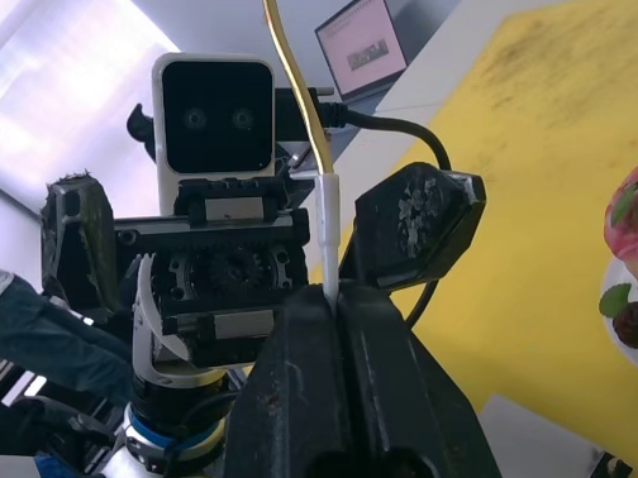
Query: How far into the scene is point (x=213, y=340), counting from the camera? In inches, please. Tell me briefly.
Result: 6.1 inches or so.
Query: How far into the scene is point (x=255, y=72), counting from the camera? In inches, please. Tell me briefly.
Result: 7.5 inches or so.
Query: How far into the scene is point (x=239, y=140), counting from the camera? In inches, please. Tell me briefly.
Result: 7.7 inches or so.
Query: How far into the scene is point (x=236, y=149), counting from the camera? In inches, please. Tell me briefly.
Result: 7.7 inches or so.
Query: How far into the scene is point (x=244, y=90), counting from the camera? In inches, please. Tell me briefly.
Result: 7.5 inches or so.
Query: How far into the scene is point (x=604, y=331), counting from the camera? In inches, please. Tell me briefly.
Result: 10.3 inches or so.
